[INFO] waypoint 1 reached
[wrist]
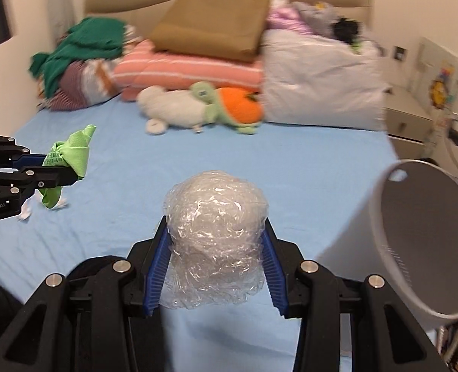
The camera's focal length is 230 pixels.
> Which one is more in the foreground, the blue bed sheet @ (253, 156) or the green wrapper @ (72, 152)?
the green wrapper
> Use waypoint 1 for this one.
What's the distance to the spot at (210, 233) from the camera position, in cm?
11.4 centimetres
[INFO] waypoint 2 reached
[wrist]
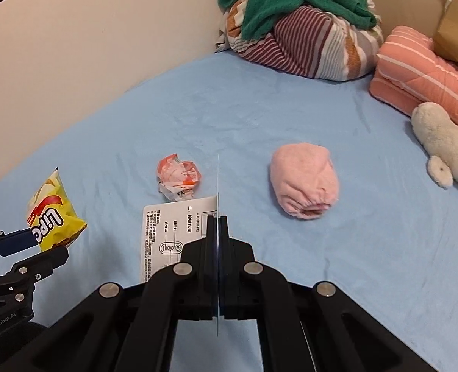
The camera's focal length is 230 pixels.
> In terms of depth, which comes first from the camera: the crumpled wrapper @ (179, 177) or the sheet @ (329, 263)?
the sheet
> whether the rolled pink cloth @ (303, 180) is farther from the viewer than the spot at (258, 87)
nope
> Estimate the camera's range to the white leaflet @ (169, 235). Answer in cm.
16.9 centimetres
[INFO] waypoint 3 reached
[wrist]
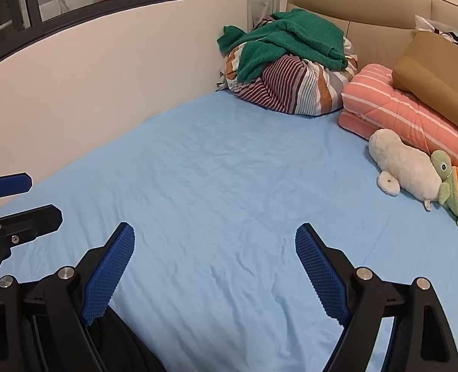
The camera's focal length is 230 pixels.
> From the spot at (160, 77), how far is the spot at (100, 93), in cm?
26.9 centimetres
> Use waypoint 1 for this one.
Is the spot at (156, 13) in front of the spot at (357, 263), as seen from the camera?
nope
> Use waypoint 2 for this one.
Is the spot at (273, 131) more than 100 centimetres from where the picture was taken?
nope
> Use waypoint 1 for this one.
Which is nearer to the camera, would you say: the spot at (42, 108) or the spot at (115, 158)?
the spot at (115, 158)
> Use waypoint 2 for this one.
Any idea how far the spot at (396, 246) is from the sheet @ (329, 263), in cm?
12.9 centimetres
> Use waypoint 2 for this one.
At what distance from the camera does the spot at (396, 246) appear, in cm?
30.5 centimetres
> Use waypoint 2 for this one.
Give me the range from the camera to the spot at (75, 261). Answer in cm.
32.2 centimetres
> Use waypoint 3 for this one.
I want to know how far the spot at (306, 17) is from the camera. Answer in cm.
81.3 centimetres
